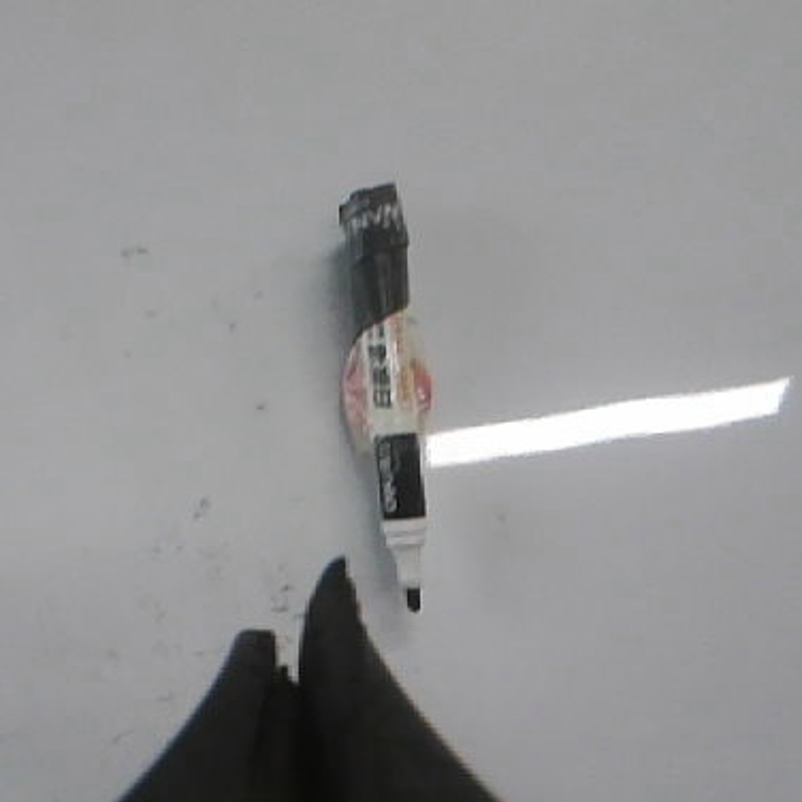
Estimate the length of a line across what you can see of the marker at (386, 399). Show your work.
Physical size ≈ 11.6 cm
Opposite edges: (381, 186), (390, 547)
Size in pixels = √((390 - 381)² + (547 - 186)²) = 361 px
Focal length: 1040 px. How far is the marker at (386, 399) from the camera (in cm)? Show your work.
Distance from the camera = focal length × physical size / size in pixels = 1040 × 11.6 / 361 = 33.4 cm
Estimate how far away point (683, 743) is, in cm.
34.9
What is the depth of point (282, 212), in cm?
36.7
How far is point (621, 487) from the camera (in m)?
0.355
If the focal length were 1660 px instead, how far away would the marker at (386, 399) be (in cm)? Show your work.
Distance from the camera = focal length × physical size / size in pixels = 1660 × 11.6 / 361 = 53.3 cm
